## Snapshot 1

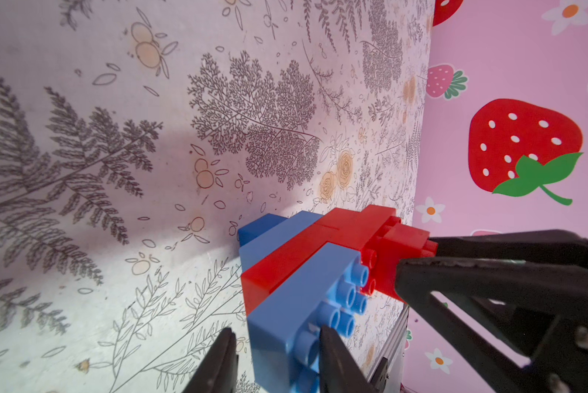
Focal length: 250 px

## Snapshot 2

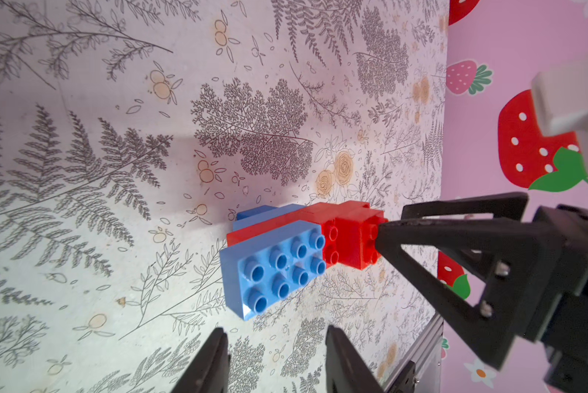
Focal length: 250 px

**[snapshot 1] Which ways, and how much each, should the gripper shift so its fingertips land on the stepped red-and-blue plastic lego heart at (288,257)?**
Right by 0.4 cm; up by 0.8 cm; forward by 3.3 cm.

